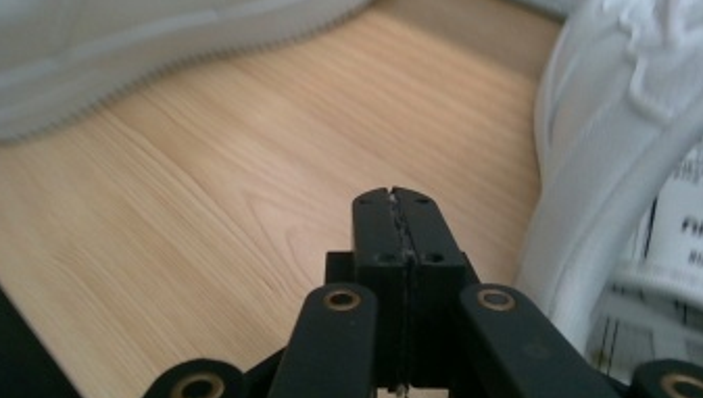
Operator: Need the closer of point (153, 221) and point (407, 90) to the camera.
Robot: Point (153, 221) is the nearer one.
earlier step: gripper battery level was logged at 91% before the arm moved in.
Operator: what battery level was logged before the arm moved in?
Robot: the gripper battery was logged at 91%.
Operator: Can you tell how far the spot @ (224, 159) is from the camera? [mm] Roughly is fine.
Robot: Roughly 227 millimeters.
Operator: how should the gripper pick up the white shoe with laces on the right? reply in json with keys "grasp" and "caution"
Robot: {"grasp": "open the jaws, pinch the upper edge of the shoe and lift slowly", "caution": "don't snag the laces or scuff the white surface"}
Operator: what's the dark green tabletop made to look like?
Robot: it's light tan, with a wood-grain look
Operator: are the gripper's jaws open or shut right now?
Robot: the black jaws are shut, pressed together in the middle.
